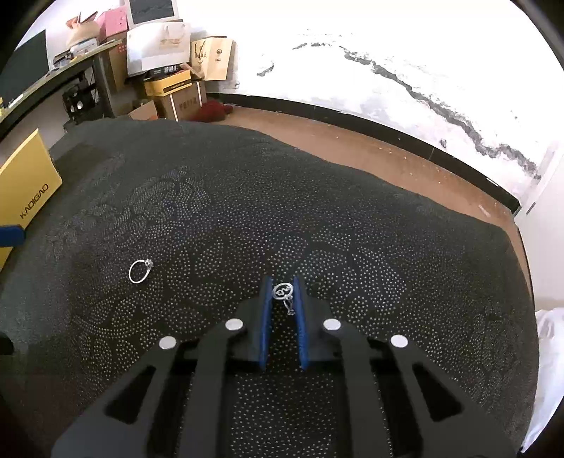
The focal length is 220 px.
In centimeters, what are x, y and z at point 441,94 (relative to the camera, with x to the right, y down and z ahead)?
(86.3, -74.5, 75.9)

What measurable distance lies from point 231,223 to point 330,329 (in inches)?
4.21

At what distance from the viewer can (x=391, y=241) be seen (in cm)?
14.7

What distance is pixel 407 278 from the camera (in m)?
0.128

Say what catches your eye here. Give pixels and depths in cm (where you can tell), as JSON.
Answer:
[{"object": "ring", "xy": [140, 271]}, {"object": "dotted cloth", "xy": [353, 218], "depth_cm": 15.9}]

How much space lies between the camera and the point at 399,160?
103.2cm

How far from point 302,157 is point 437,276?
165 mm

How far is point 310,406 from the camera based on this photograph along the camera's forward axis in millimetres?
82

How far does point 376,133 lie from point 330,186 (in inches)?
48.30

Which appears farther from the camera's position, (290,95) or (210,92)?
(210,92)

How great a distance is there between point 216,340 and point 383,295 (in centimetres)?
10.2

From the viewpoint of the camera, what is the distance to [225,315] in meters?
0.112

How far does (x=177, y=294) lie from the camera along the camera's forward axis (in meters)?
0.118

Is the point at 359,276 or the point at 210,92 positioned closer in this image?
the point at 359,276

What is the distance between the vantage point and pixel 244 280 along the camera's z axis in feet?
0.415

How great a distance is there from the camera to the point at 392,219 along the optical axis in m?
0.161

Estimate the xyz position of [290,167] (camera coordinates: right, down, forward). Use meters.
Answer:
(0.006, -0.059, 0.197)

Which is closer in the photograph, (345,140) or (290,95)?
(345,140)
